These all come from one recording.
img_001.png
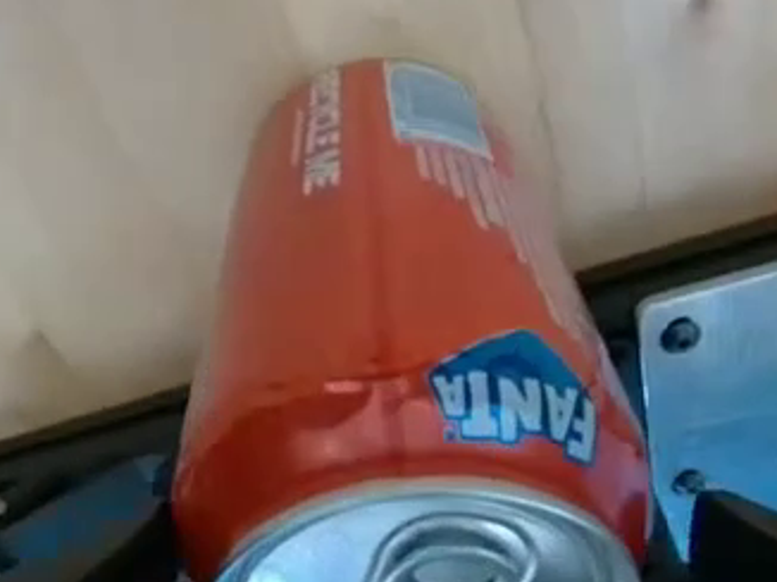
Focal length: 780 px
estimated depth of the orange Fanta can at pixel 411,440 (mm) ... 83
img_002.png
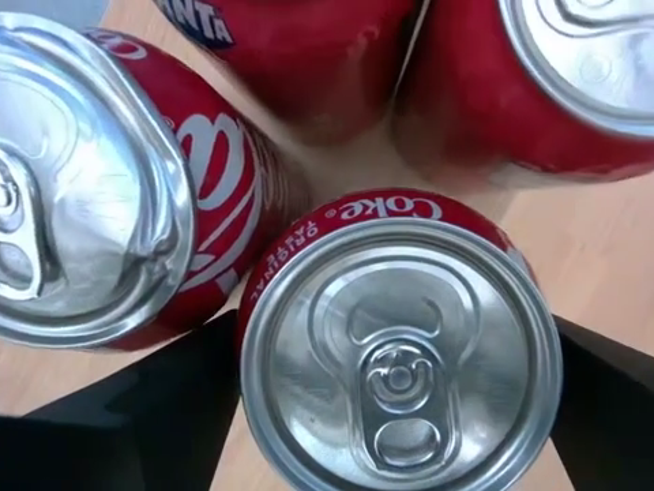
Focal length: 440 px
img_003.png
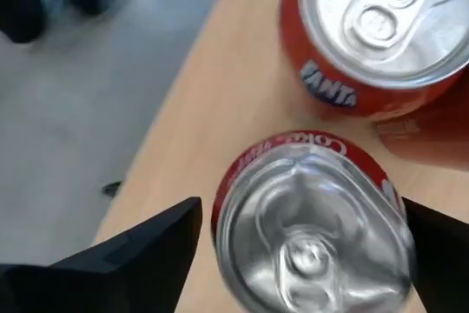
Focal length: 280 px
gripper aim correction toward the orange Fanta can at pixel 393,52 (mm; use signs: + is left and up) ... (-25, +57)
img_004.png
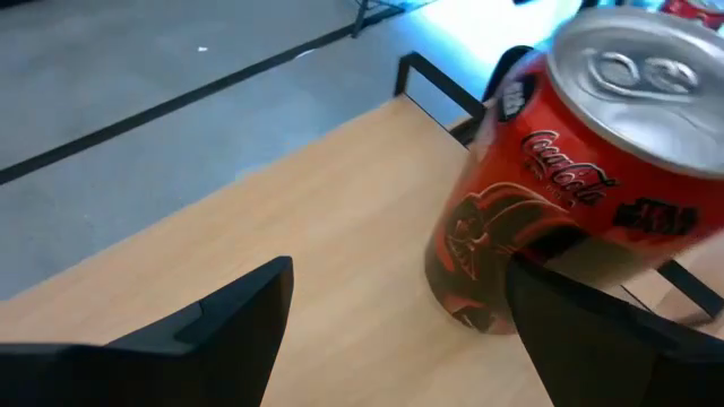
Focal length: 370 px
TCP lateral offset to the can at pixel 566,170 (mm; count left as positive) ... -40
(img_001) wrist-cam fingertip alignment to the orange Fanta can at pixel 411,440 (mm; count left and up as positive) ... (+5, +24)
